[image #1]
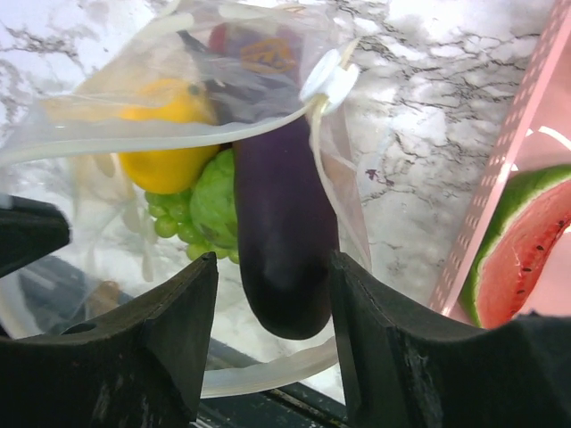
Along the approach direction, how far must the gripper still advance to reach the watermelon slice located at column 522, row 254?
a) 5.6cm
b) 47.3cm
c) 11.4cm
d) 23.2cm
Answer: a)
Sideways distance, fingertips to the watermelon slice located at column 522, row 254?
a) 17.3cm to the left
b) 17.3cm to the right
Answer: b)
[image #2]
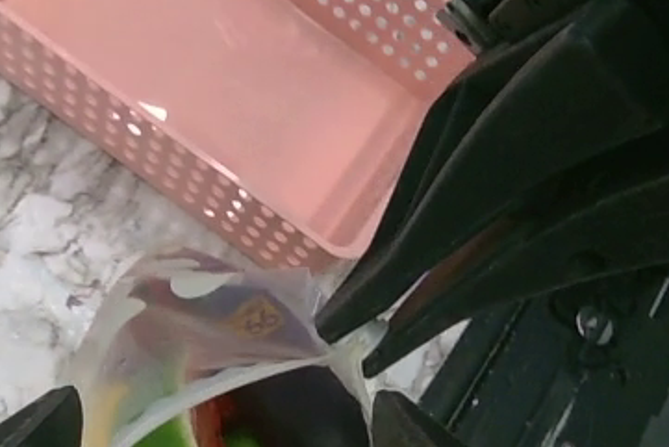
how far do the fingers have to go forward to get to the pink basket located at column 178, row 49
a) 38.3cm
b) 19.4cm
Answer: a)
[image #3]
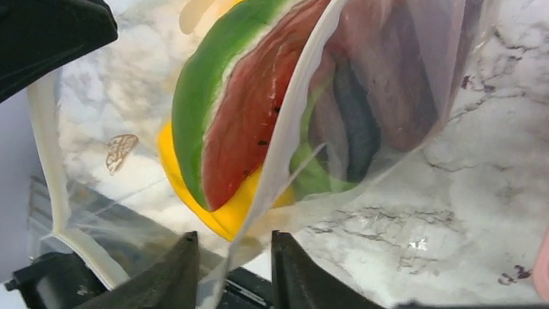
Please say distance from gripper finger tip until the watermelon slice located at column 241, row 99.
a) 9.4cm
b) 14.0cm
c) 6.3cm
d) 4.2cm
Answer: c)
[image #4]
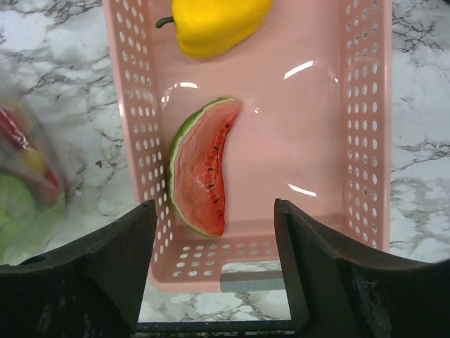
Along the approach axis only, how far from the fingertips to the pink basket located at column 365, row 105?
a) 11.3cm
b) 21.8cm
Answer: a)
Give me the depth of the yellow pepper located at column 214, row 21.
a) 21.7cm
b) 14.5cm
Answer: a)
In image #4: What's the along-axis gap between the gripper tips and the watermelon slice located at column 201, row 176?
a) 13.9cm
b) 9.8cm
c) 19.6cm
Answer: b)
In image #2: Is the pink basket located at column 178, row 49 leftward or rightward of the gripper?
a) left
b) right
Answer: a)
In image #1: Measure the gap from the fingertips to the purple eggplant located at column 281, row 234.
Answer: 1.7cm
